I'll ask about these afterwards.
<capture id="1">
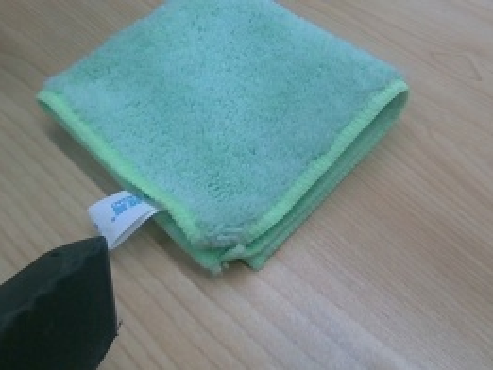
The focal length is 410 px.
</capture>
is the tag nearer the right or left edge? left
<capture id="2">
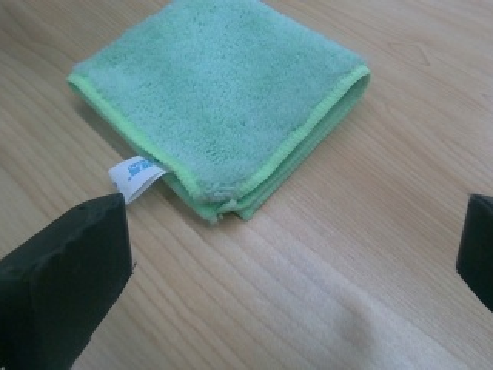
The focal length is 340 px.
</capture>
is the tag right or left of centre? left
